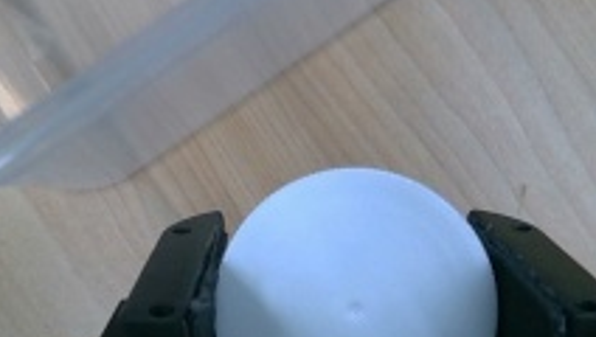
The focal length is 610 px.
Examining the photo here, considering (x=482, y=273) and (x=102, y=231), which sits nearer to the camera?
(x=482, y=273)

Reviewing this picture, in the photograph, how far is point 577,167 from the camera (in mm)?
207

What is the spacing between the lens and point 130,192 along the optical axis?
0.662 ft

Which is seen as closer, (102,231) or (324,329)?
(324,329)

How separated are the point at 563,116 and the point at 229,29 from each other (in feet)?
0.379

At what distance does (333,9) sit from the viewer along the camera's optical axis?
207 mm

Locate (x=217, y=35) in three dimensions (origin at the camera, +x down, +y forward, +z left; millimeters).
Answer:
(-44, 205, 26)

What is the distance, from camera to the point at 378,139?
20.5cm

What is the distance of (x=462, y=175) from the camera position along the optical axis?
205mm

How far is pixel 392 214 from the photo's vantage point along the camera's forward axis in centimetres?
8.3

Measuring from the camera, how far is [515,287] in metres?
0.079

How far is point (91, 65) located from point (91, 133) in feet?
0.073

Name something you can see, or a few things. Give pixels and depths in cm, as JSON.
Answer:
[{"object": "white ball", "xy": [352, 307], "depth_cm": 7.9}]

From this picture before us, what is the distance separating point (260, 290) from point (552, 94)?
0.530ft

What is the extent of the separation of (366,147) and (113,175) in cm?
8.4

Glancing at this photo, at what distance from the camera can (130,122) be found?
20.2 cm

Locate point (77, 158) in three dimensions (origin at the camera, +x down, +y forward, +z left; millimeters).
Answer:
(-3, 200, 72)
